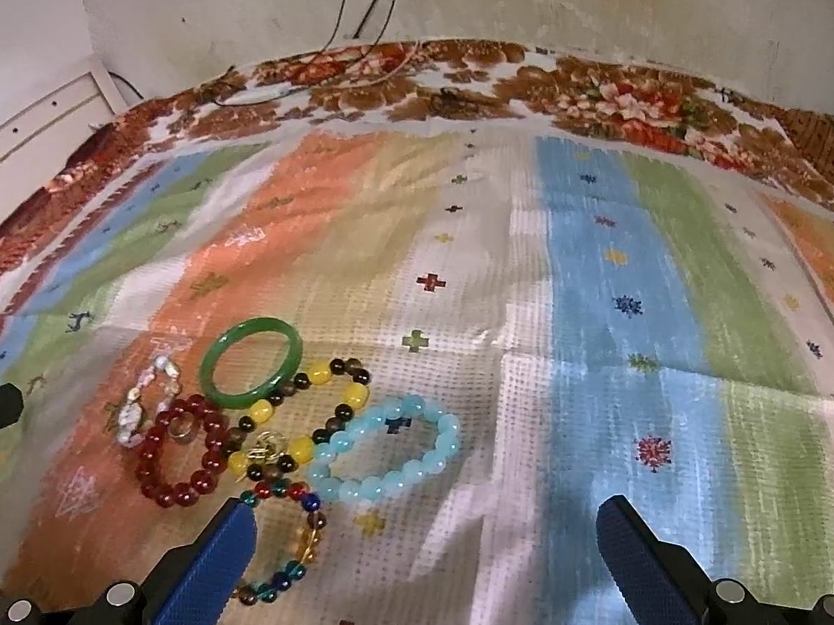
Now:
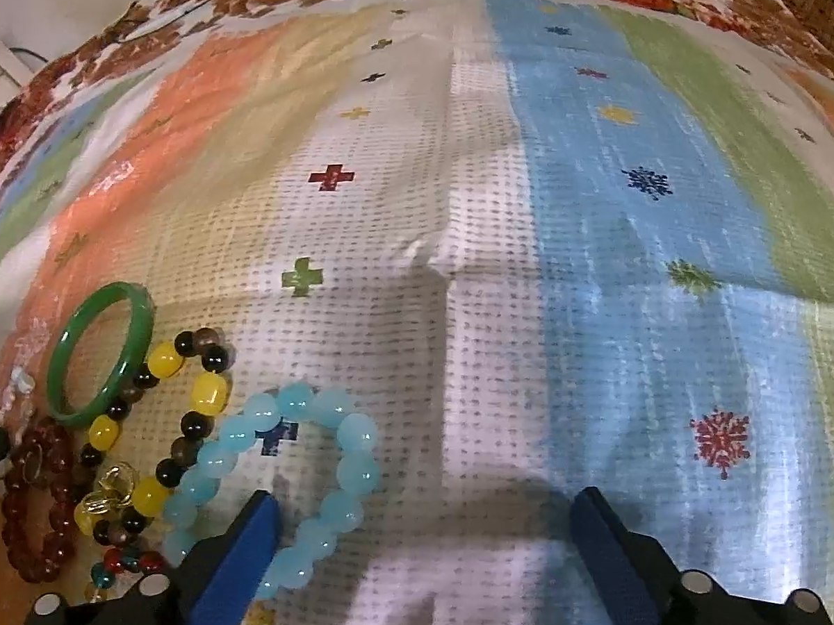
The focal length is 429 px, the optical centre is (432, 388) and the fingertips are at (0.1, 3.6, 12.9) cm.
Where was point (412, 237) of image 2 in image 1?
[483, 328]
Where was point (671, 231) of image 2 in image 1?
[636, 336]
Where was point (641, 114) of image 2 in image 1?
[632, 256]
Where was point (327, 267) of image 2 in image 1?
[432, 337]
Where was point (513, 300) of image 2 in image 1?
[537, 368]
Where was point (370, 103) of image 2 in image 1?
[453, 231]
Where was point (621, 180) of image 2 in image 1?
[610, 304]
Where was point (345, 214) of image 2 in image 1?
[441, 307]
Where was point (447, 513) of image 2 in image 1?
[494, 471]
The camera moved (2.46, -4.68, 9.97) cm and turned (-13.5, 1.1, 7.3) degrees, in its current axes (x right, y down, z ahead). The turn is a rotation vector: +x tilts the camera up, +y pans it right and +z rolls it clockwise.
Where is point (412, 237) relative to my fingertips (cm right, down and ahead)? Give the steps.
Match in image 1: (483, 328)
Lens distortion: small
Without the rotation = (483, 328) rotated by (13.5, -1.1, -7.3) degrees = (462, 214)
Disparity in x = 462 − 412 = 50 px
Pixels from centre = 462 − 432 = 30 px
Depth = (focal length × move right − pixels from centre × move ahead) ÷ disparity = (429 × 2.46 − 30 × 9.97) ÷ 50 = (1055.34 − 299.1) ÷ 50 = 756.24 ÷ 50 = 15.1 cm
Right of the camera ≈ -0.8 cm
Down from the camera ≈ -5.6 cm
Offset = (right, down, depth) − fingertips = (-0.8, -5.6, 15.1) − (0.1, 3.6, 12.9) = (-0.9, -9.2, 2.2) cm
Is that point where the fingertips would close? no
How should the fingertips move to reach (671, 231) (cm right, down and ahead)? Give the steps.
Match in image 1: (636, 336)
Lens distortion: too large to triangulate
Depth ≈ 14.5 cm
Right of the camera ≈ 9.6 cm
Down from the camera ≈ -6.4 cm
Offset = (right, down, depth) − fingertips = (9.6, -6.4, 14.5) − (0.1, 3.6, 12.9) = (9.5, -10.0, 1.6) cm
Is that point where the fingertips would close? no
